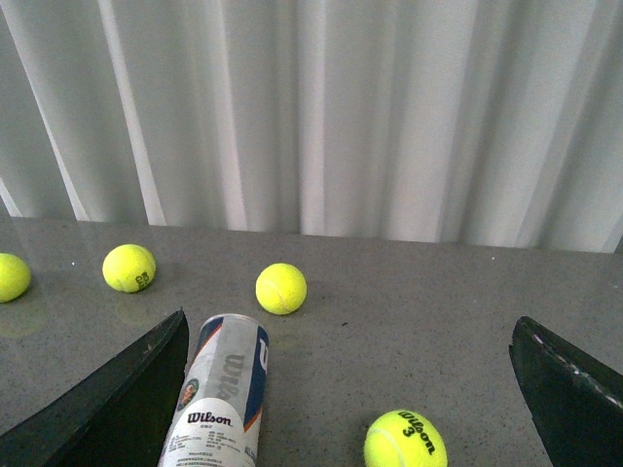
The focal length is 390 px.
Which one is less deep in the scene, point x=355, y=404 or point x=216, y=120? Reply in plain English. Point x=355, y=404 is nearer.
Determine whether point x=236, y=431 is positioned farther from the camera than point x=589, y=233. No
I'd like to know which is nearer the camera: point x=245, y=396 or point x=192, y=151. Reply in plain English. Point x=245, y=396 is closer to the camera.
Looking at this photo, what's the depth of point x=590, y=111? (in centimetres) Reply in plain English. Depth: 58.9 centimeters.
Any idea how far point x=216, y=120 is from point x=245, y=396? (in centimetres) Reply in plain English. Somewhere around 44.5 centimeters.
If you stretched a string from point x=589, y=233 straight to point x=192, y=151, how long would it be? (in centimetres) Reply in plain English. Somewhere around 71.2 centimeters.
